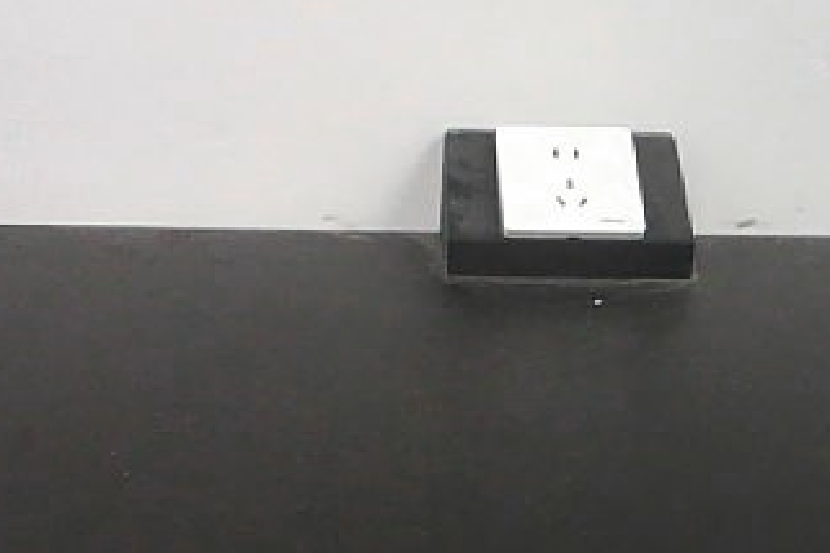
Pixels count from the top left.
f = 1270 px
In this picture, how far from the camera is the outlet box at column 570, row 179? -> I'd say 76.4 centimeters.
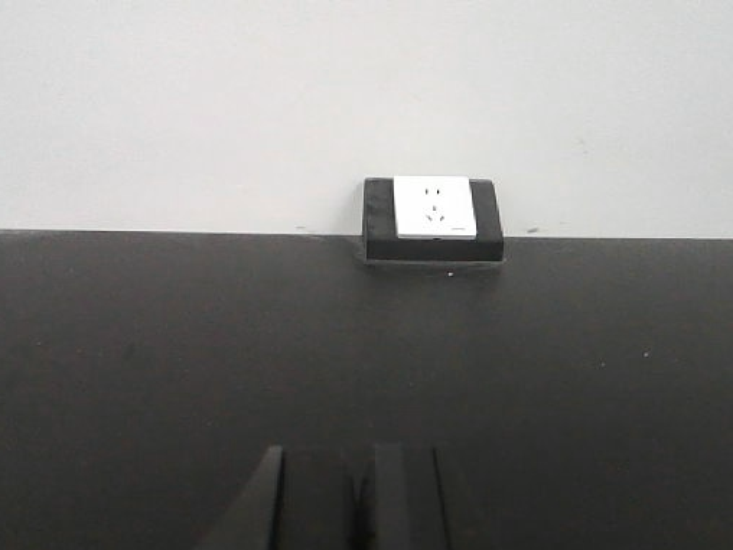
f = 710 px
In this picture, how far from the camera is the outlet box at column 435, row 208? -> I'd say 76.2 centimeters.
